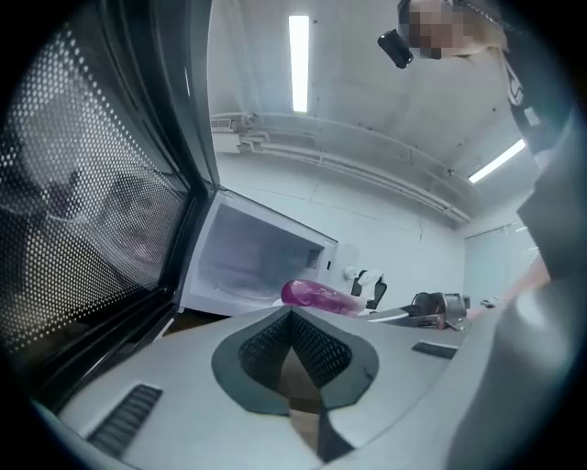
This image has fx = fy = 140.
Operator: Tell me how far into the scene the spot at pixel x=331, y=122 sits, measured from the camera. I need it in feet. Answer in JSON.
Robot: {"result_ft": 5.5}
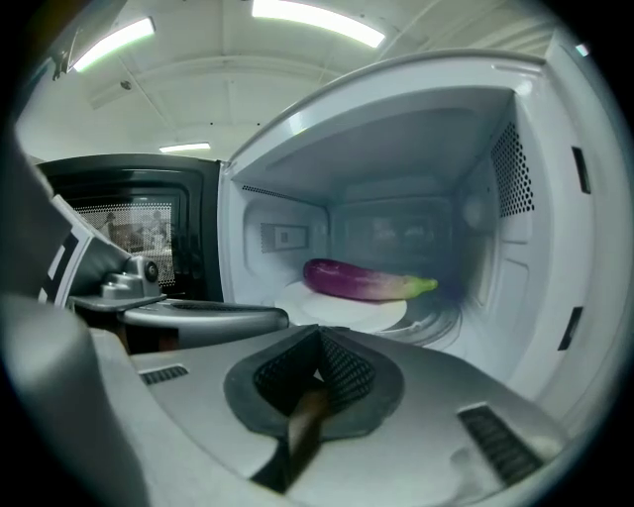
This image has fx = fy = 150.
Operator: Tell me how far into the scene the spot at pixel x=197, y=286 sits, measured from the camera. I need it in feet. Answer in JSON.
Robot: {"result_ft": 0.5}
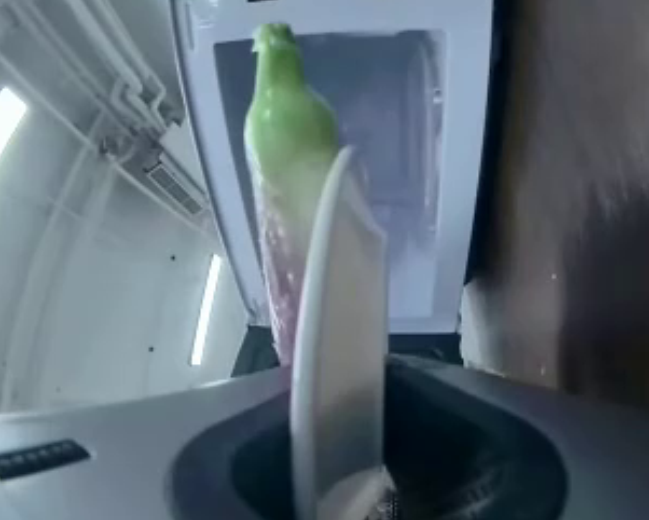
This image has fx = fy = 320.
Operator: Tell me how far into the scene the eggplant at x=290, y=152 sits, measured from the camera. I need it in feet. Answer in JSON.
Robot: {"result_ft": 0.3}
